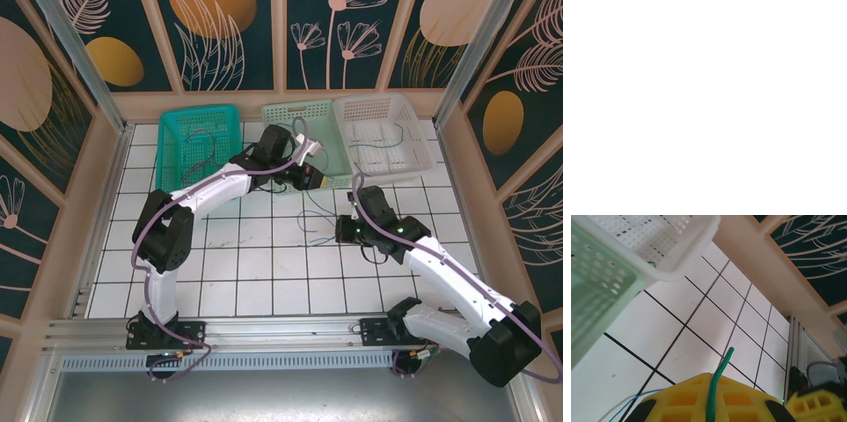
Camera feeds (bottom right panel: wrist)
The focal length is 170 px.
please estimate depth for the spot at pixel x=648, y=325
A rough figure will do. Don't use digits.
Two hundred seventy-seven millimetres.
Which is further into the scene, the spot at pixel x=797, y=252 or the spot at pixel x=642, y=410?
The spot at pixel x=797, y=252.
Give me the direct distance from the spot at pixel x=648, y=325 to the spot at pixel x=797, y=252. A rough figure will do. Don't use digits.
Four hundred fifty-nine millimetres.
